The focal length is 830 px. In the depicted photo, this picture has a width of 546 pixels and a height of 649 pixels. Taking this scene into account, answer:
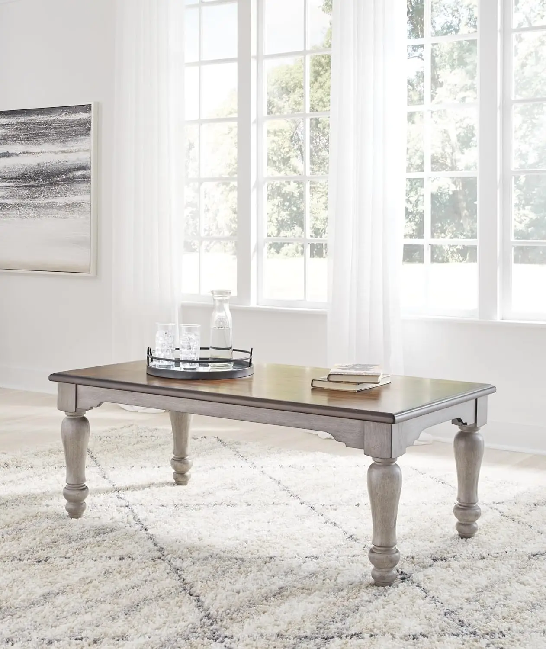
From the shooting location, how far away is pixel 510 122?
4363 millimetres

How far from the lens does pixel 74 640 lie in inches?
85.0

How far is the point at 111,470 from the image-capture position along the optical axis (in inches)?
151

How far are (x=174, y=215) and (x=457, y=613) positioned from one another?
3.51 meters

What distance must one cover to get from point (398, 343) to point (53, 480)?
1.94 metres

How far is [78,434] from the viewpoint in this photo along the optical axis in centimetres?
312

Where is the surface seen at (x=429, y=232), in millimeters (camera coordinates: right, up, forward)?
(877, 515, 4680)

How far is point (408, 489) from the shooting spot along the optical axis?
359 cm

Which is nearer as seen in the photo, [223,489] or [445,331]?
[223,489]

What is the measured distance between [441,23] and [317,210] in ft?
4.13

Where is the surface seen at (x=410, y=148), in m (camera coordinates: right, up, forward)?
(0.78, 0.99, 4.71)

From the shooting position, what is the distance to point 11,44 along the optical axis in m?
6.14

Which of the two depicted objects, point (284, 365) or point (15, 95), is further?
point (15, 95)

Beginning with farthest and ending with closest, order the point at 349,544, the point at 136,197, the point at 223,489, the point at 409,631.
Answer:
the point at 136,197 > the point at 223,489 > the point at 349,544 > the point at 409,631

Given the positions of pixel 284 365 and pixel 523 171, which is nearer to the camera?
pixel 284 365

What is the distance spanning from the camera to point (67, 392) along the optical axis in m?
3.09

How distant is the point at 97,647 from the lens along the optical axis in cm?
212

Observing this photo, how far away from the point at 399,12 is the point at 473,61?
477 mm

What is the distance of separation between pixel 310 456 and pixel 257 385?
1.36m

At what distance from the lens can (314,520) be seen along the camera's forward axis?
10.3 ft

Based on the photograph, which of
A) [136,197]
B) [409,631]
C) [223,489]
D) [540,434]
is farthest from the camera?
[136,197]

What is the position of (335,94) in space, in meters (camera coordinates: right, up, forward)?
(0.35, 1.27, 4.62)

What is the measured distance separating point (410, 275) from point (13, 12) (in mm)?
3615
